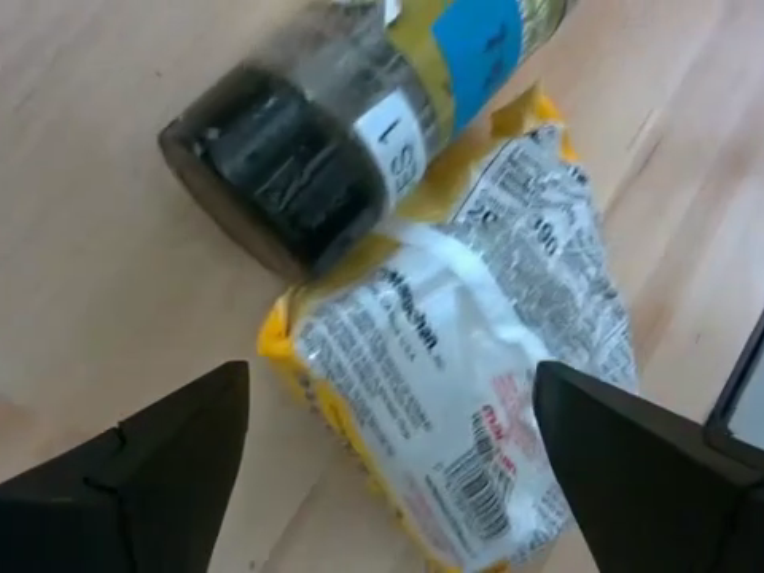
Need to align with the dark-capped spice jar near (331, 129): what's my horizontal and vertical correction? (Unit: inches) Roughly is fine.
left 1 in / up 2 in

